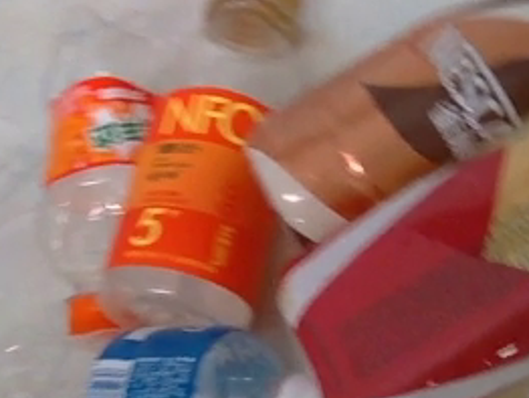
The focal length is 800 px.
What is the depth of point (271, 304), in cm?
30.1
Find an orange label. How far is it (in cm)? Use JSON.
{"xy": [198, 217], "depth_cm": 27.8}
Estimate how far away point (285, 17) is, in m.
0.330
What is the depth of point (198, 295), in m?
0.273
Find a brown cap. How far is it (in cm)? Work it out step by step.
Position in the image: (253, 15)
Edges: (208, 8), (301, 8)
Span in pixels = 301 - 208 = 93 px
True span ≈ 3.9 cm
Distance = focal length · true span / span in pixels = 800 · 3.9 / 93 = 33.5 cm
